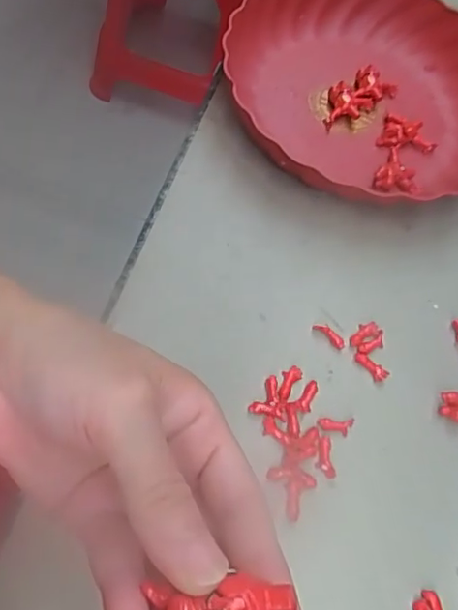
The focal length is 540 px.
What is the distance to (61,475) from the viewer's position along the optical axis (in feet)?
0.662

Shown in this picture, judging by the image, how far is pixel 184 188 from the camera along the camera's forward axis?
16.31 inches

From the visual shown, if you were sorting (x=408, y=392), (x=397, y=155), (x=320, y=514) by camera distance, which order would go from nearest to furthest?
(x=320, y=514), (x=408, y=392), (x=397, y=155)

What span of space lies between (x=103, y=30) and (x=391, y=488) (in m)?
1.197

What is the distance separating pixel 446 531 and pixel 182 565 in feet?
0.831

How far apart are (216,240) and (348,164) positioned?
0.137 meters

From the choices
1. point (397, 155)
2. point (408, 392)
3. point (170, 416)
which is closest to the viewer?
point (170, 416)

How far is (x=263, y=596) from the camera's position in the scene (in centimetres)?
17.0

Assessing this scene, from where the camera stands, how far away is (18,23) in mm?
1408

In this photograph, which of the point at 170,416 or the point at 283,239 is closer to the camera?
the point at 170,416

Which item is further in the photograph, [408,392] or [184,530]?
[408,392]

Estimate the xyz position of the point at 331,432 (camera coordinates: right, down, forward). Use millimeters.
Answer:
(62, 76, 375)

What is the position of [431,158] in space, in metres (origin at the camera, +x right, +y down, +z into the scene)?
(0.170, -0.128, 0.478)

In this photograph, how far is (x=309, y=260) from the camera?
0.418 meters

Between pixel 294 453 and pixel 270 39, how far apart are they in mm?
353

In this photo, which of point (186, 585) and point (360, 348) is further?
point (360, 348)

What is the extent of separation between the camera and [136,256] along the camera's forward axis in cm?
39.4

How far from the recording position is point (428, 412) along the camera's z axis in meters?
0.398

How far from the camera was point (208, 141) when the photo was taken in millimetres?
434

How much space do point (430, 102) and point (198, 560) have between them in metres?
0.468

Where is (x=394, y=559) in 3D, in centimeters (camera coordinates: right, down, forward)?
(9.2, 14.2, 36.3)

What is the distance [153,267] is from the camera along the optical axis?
39.4cm
